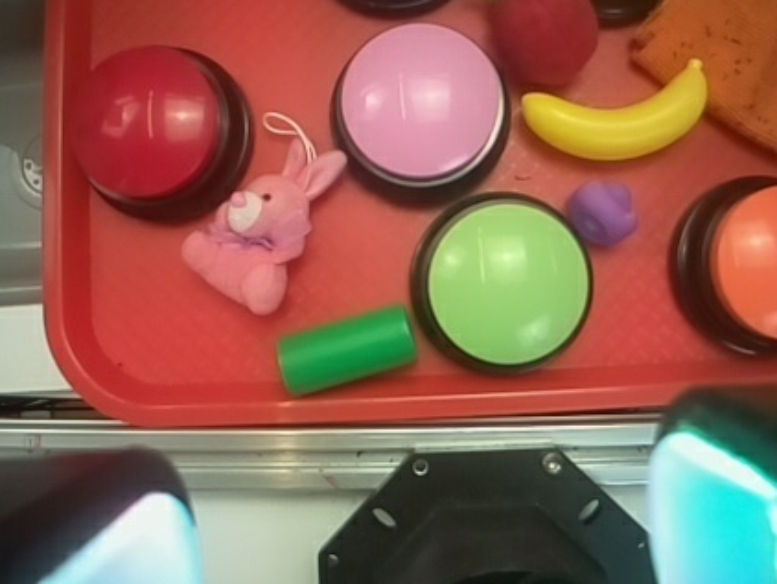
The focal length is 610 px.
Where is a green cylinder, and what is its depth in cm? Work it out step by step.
Pixel: (348, 350)
Opposite edges: (281, 370), (413, 332)
Apparent size = sqrt((413 - 281)**2 + (370 - 332)**2) = 137 px
Actual size ~ 6.2 cm
Depth = focal length * actual size / apparent size = 610 * 6.2 / 137 = 27.6 cm
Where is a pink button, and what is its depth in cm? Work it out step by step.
Pixel: (418, 105)
Opposite edges: (334, 106), (507, 106)
Apparent size = 507 - 334 = 173 px
Actual size ~ 7.9 cm
Depth = focal length * actual size / apparent size = 610 * 7.9 / 173 = 27.9 cm
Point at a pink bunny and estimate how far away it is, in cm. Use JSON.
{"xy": [253, 233], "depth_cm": 27.1}
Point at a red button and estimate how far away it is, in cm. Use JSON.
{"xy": [159, 129], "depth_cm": 27.1}
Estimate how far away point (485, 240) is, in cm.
27.3
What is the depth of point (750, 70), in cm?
29.4
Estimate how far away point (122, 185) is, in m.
0.275
